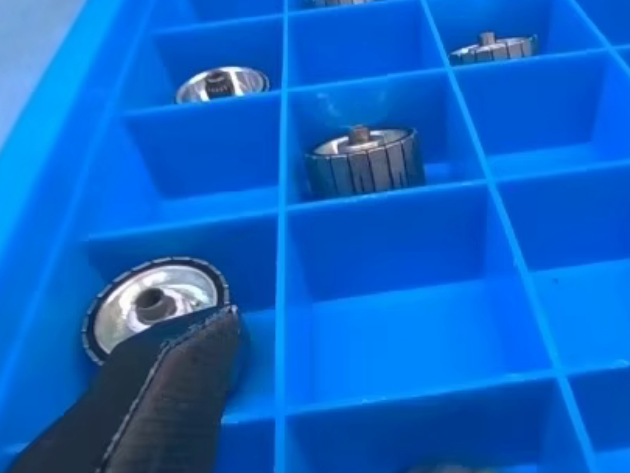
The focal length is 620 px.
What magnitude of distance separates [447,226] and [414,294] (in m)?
0.022

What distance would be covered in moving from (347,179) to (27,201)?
0.082 metres

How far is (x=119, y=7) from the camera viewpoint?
0.219 meters

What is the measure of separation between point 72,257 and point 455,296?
3.82 inches

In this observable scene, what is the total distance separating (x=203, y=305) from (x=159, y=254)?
2.1 centimetres

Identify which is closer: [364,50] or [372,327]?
[372,327]

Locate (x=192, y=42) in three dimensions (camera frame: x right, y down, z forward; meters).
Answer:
(-0.045, -0.073, 0.238)

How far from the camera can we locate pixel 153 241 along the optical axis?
0.521 ft

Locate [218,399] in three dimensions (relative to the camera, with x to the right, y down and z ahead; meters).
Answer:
(-0.014, 0.024, 0.091)

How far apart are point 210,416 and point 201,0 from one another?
0.231 metres

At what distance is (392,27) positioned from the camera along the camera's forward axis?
0.232 metres

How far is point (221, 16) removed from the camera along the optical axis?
10.96 inches

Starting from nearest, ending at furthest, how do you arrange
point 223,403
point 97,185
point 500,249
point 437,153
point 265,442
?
point 223,403, point 265,442, point 500,249, point 97,185, point 437,153

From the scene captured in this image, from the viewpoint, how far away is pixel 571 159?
0.194m

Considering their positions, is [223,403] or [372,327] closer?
[223,403]

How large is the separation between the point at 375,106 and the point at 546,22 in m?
0.085

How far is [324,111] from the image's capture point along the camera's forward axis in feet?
0.646

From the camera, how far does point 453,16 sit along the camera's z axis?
0.229 m

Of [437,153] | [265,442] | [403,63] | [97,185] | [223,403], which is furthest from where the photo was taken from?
[403,63]

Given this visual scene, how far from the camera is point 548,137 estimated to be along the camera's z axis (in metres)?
0.198

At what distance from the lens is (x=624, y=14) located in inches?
8.75

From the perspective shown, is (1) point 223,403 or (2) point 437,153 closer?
(1) point 223,403

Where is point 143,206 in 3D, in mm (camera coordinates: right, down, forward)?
(-53, -9, 197)
